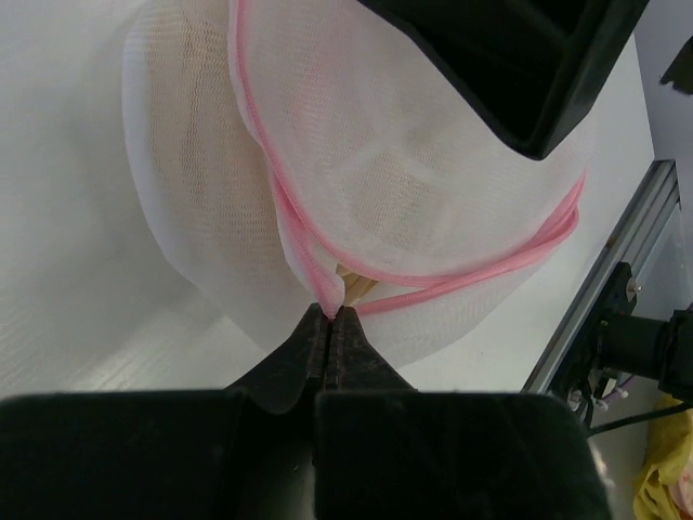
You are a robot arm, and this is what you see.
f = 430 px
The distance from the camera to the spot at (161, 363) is 0.189 m.
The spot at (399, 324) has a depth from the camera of 0.159 m.
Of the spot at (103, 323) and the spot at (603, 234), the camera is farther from the spot at (603, 234).
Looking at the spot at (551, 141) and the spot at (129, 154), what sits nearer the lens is the spot at (551, 141).
